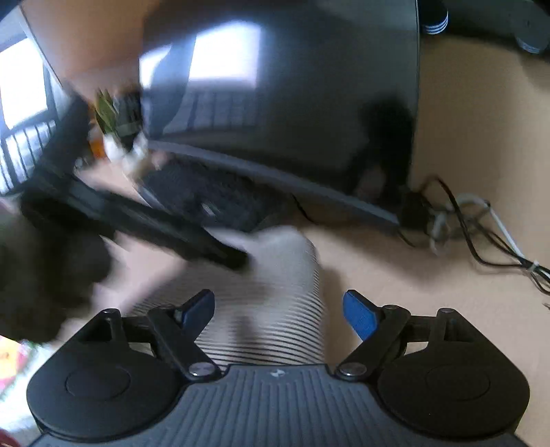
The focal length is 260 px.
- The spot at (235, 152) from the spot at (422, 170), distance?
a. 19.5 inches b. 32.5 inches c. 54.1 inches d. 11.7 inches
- d.
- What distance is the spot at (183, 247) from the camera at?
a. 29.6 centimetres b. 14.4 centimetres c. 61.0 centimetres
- b.
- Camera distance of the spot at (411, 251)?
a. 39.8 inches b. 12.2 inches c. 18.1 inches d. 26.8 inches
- b.
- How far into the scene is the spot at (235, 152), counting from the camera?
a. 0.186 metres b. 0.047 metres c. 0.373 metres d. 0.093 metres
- c.
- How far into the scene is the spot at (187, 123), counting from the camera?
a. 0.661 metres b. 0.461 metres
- b.
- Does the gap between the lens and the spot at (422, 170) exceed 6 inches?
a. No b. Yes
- b.
